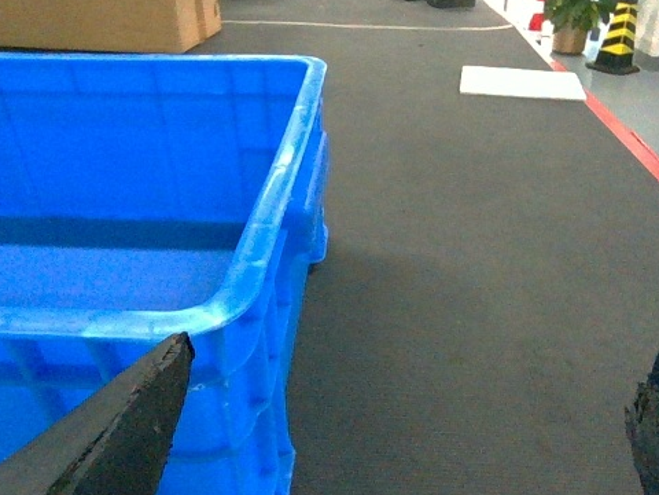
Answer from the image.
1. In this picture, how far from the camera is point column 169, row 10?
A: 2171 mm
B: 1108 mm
B
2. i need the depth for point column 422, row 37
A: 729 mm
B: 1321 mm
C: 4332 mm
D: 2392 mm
B
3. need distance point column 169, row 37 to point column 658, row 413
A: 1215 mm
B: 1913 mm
A
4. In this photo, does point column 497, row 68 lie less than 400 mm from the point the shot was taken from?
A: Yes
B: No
B
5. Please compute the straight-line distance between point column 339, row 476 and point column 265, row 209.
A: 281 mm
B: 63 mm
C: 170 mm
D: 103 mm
C
